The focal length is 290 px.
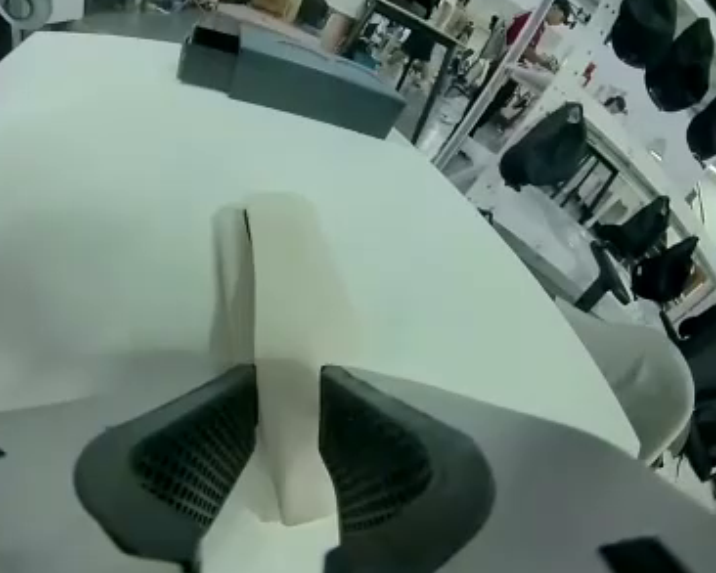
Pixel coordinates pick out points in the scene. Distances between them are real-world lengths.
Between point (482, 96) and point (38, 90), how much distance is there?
55.28 inches

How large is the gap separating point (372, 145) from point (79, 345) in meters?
0.40

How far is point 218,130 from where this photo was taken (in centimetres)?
24.8

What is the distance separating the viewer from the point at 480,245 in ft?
1.22

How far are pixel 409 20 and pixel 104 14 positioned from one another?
106.76 inches

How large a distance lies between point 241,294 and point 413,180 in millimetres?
301

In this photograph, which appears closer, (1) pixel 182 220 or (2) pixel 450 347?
(1) pixel 182 220

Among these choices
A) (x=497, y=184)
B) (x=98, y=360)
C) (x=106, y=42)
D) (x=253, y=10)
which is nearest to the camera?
(x=98, y=360)

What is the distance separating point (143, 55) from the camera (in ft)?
0.87

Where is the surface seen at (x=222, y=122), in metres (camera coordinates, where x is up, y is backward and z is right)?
(0.174, -0.259, -0.141)

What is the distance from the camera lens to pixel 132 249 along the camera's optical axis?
14.4cm

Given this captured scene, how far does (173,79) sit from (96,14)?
303.6 centimetres

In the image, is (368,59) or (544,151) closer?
(544,151)

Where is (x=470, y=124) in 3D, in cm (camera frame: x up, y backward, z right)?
(67.4, -116.8, 51.8)

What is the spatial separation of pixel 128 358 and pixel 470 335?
0.826ft

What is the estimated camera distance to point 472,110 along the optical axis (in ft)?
3.72

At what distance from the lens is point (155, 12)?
5.615 feet

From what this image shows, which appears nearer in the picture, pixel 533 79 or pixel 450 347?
pixel 450 347

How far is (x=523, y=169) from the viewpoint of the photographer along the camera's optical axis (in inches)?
26.77

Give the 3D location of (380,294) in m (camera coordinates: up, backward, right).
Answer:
(-0.006, -0.235, 0.017)

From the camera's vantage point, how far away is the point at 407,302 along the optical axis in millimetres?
245

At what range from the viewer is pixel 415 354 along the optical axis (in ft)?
0.72

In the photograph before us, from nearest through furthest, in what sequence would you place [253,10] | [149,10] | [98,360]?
[98,360] < [149,10] < [253,10]
